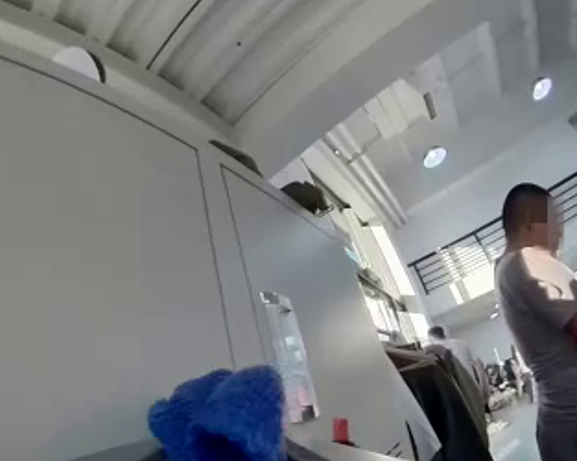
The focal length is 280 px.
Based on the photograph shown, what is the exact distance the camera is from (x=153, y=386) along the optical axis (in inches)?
4.09

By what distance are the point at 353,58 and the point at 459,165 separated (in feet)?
19.331

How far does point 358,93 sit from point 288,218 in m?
1.061

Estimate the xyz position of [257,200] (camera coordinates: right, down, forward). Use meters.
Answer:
(-0.034, -0.034, 0.315)

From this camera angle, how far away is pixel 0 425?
0.151ft

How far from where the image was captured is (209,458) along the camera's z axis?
5.8 cm

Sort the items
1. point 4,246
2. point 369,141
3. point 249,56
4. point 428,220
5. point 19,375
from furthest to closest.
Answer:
point 428,220, point 369,141, point 249,56, point 4,246, point 19,375

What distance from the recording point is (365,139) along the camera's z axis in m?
4.889

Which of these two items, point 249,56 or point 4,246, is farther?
point 249,56

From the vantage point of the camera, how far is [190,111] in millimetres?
1165

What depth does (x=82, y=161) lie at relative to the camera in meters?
0.146

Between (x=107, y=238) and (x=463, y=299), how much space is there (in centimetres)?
659.9

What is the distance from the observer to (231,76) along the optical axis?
4.143ft

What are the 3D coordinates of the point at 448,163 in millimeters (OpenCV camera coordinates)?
(3344, -1494, 5791)

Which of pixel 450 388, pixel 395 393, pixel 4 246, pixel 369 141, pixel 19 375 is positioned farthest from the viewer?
pixel 369 141

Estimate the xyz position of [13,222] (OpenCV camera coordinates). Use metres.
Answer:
(-0.123, -0.012, 0.092)

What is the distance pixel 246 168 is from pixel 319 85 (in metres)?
0.978

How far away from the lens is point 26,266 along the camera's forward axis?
0.087 meters

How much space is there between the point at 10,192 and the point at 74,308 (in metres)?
0.069

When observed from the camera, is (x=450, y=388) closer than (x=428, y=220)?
Yes

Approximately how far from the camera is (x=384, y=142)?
16.884ft

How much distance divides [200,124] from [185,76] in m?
0.250

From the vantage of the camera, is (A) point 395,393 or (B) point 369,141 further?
(B) point 369,141
